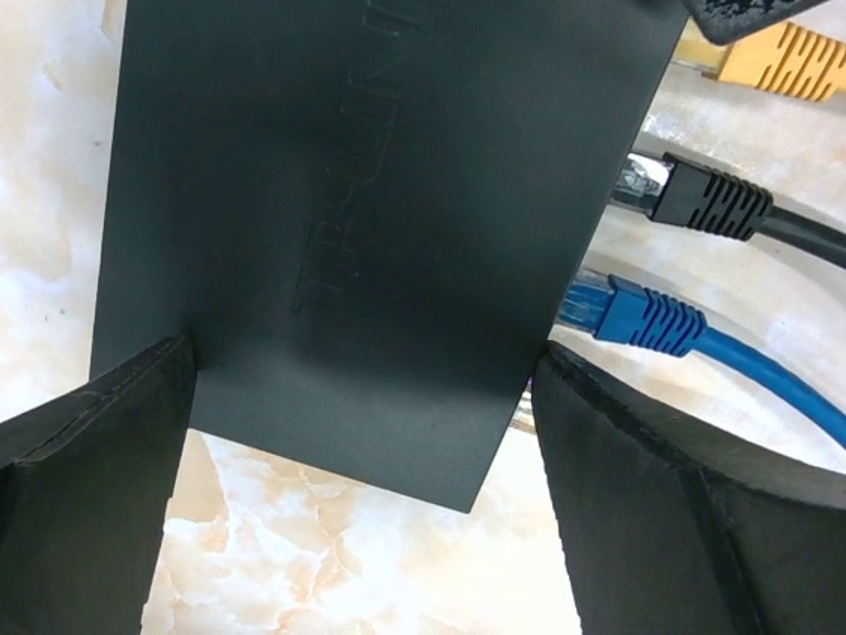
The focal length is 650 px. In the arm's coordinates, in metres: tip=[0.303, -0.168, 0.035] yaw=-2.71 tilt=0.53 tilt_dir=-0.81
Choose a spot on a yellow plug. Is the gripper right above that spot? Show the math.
Yellow plug: pixel (791, 62)
Spot straight below the gripper: (357, 358)
Error right in the picture ≈ 0.080 m
Error up in the picture ≈ 0.067 m
Picture right, in the arm's axes = (cos(yaw), sin(yaw)) = (cos(-2.71), sin(-2.71)) = (-0.908, -0.418)
Picture up, in the arm's axes = (-sin(yaw), cos(yaw)) = (0.418, -0.908)
Move = error right * picture right + error up * picture up = 0.080 * (-0.908, -0.418) + 0.067 * (0.418, -0.908) = (-0.045, -0.094) m
Target = tip + move = (0.303, -0.168) + (-0.045, -0.094) = (0.258, -0.262) m
Distance to move = sqrt((-0.045)^2 + (-0.094)^2) = 0.104 m
Lined up (within 0.02 m)? 0.104 >= 0.02, so no
